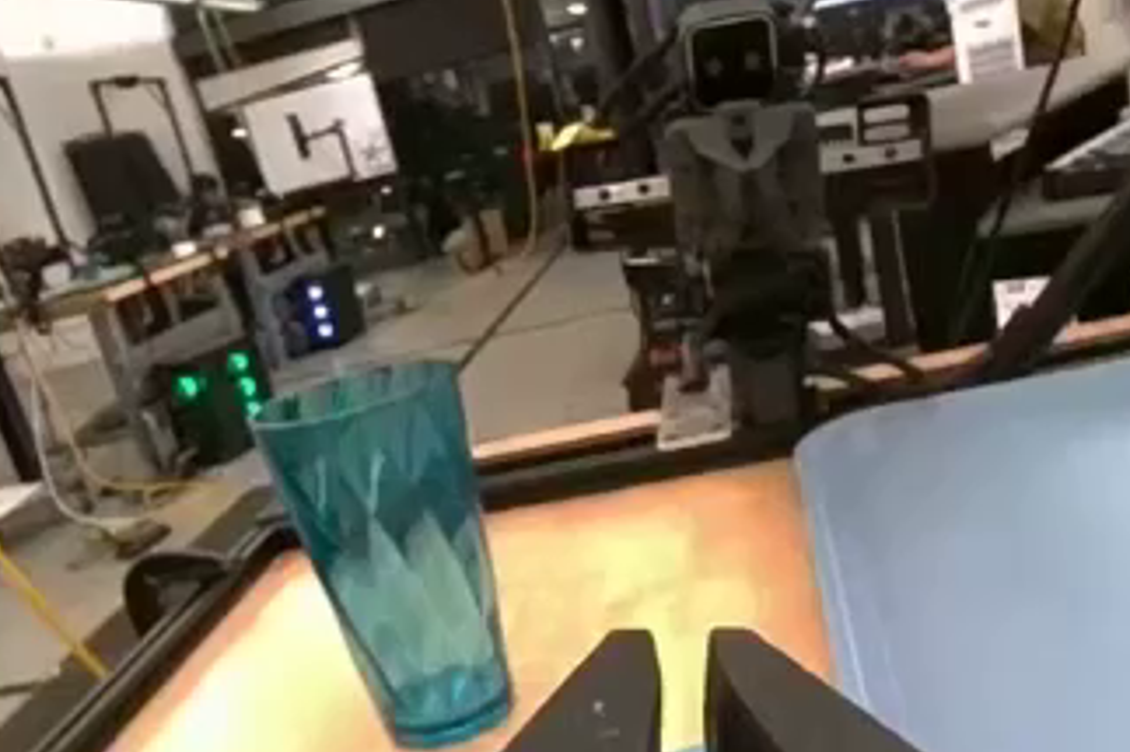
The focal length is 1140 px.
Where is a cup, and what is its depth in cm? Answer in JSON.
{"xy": [365, 438], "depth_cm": 44.5}
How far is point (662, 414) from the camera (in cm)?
81.4
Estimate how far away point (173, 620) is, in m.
0.679
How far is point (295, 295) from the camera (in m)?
5.240
